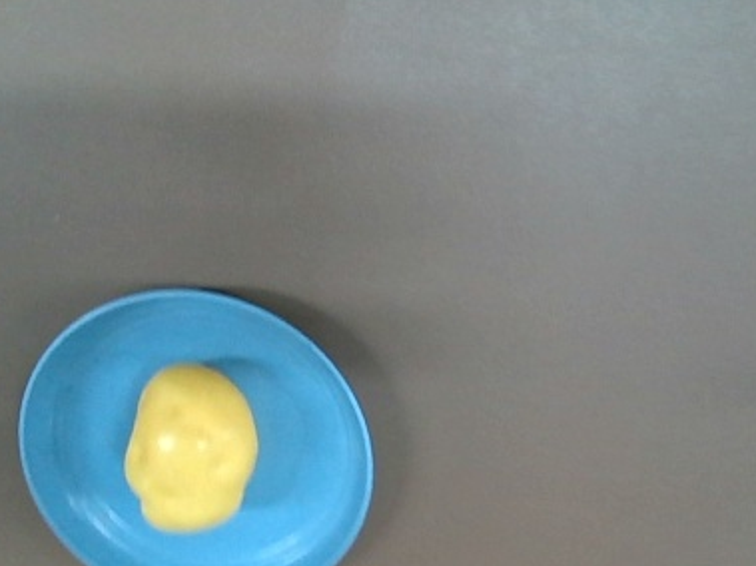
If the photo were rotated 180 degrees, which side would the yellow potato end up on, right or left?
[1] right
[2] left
[1]
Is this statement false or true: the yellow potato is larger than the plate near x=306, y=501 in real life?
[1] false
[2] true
[1]
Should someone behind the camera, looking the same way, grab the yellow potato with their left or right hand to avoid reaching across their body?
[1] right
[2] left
[2]
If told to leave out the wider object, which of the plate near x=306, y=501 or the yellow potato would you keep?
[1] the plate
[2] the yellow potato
[2]
